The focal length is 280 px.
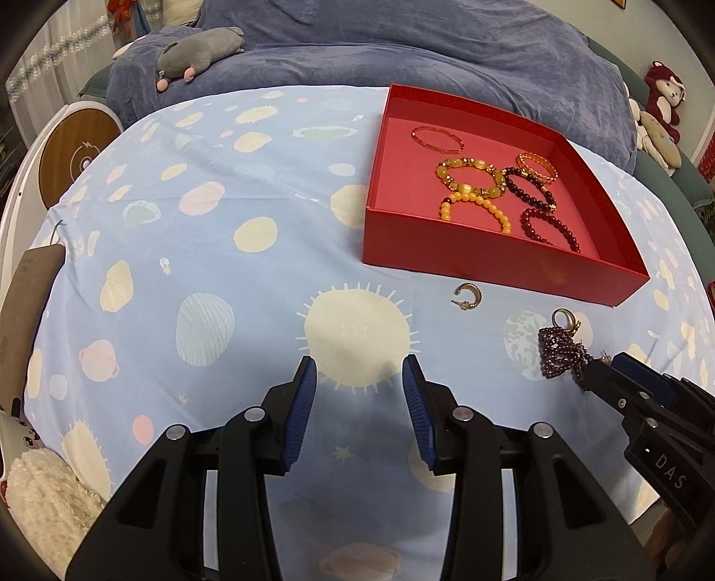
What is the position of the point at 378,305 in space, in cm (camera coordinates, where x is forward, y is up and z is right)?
(16.5, -0.9, 1.2)

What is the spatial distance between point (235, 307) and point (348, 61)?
887 millimetres

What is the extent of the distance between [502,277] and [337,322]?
0.369ft

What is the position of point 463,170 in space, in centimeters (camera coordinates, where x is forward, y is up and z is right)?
(24.4, 12.0, 10.6)

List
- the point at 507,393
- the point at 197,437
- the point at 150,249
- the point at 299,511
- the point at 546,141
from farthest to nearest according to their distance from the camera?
the point at 546,141 > the point at 150,249 > the point at 507,393 > the point at 299,511 > the point at 197,437

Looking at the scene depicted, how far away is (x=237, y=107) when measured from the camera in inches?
12.94

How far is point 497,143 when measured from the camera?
0.287 m

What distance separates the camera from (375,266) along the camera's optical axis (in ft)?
0.586

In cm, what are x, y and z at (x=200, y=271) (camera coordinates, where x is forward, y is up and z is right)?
(17.0, 1.3, -11.1)

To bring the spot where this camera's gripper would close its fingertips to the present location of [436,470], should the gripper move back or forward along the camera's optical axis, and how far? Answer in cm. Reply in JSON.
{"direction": "back", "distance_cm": 6.6}

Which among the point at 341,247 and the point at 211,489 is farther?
the point at 341,247

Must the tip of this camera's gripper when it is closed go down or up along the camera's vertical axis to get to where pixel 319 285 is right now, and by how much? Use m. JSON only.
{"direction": "up", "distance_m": 0.038}

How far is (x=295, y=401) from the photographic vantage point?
8.7 centimetres

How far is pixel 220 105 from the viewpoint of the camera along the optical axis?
0.342 m

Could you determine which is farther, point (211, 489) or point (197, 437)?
point (211, 489)

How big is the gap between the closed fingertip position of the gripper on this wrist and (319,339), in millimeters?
31

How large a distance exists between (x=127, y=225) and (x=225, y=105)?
282mm

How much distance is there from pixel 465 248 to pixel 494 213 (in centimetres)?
9.2

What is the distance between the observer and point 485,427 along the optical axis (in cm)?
6.8

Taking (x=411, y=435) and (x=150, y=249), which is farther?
(x=150, y=249)

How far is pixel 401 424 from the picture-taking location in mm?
129

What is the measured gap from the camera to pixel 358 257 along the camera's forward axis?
0.182 metres

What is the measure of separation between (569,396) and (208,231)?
0.290 metres

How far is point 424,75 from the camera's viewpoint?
0.634 meters

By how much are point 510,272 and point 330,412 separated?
140mm

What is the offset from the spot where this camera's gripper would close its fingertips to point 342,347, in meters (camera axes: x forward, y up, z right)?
(0.020, 0.003, -0.008)

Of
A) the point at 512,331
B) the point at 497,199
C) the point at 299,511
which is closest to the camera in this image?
the point at 299,511
